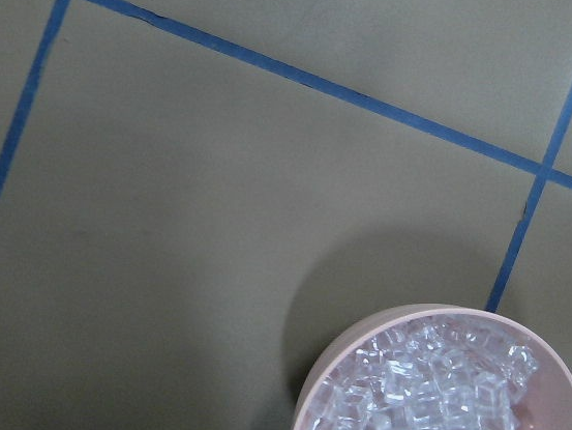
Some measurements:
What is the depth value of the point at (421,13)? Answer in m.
0.380 metres.
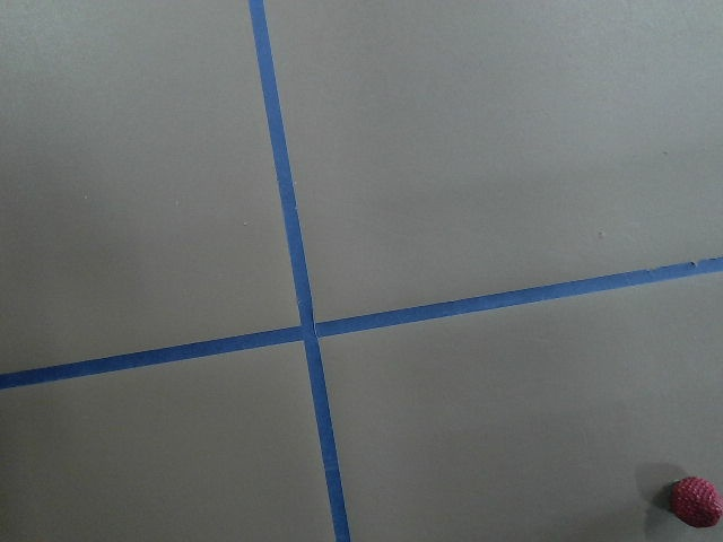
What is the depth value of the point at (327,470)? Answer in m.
0.353 metres.
